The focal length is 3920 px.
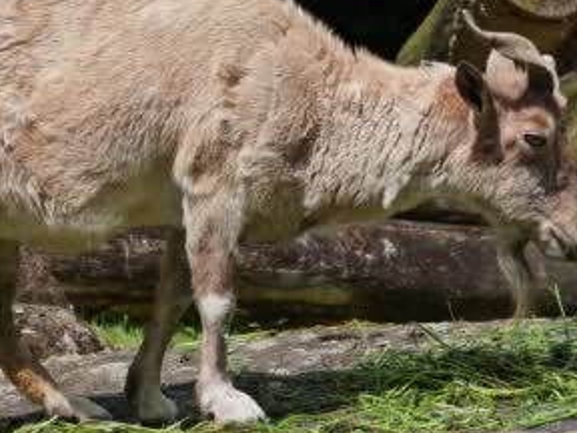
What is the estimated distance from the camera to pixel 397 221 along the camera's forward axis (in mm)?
19859

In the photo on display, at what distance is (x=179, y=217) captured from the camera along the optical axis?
14.4 meters

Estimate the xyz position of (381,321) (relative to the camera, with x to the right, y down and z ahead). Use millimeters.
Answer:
(466, 526, 19610)

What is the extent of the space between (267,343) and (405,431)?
12.3 ft

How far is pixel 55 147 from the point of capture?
1395 cm

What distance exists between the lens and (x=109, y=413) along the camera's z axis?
48.2 ft

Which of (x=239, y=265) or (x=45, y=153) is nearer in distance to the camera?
(x=45, y=153)

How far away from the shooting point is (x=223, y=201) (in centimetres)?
1387

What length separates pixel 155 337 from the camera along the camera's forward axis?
14625 mm

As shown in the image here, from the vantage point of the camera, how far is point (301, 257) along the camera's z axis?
19.3 meters

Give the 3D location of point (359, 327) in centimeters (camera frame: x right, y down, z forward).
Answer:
(31, 49, 1725)

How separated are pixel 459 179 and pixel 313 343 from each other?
6.92ft

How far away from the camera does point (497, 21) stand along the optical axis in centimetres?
1880

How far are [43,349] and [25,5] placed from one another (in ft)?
9.64

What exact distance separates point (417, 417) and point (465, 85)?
1.53 metres

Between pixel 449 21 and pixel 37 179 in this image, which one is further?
pixel 449 21

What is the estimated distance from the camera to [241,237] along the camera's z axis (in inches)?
556

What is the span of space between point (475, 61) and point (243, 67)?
554 centimetres

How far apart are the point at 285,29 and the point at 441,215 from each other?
6.25m

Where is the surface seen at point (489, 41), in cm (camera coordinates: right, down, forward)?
(75, -65, 1452)

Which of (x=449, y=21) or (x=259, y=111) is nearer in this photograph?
(x=259, y=111)
